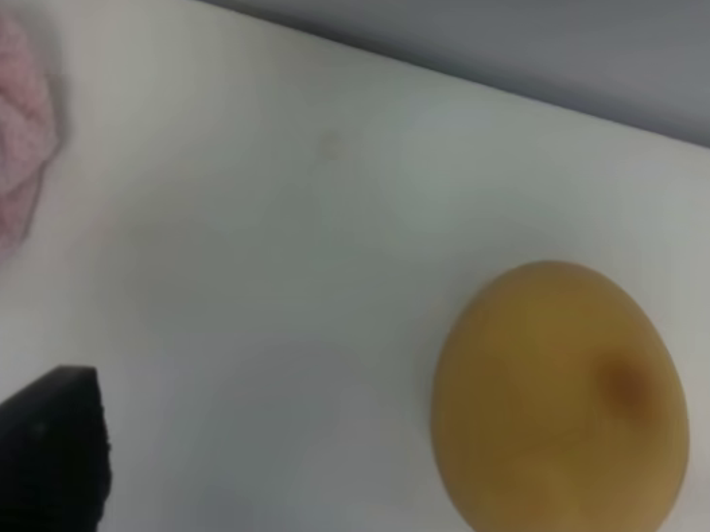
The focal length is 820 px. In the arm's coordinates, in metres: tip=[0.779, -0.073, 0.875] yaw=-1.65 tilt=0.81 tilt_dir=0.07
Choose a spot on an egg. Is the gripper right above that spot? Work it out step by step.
Egg: pixel (561, 416)
Going straight down, the gripper lands at: (456, 479)
Gap right in the image ≈ 0.023 m
Gap up in the image ≈ 0.011 m
Image right, in the arm's axes = (cos(yaw), sin(yaw)) = (cos(-1.65), sin(-1.65)) = (-0.079, -0.997)
Image up, in the arm's axes = (-sin(yaw), cos(yaw)) = (0.997, -0.079)
Move = gap right × image right + gap up × image up = 0.023 × (-0.079, -0.997) + 0.011 × (0.997, -0.079) = (0.009, -0.024) m
Goal = tip + move = (0.779, -0.073) + (0.009, -0.024) = (0.788, -0.097) m
Distance to move = √(0.009² + (-0.024)²) = 0.026 m
Lined up (within 0.02 m)? 0.026 ≥ 0.02, so no
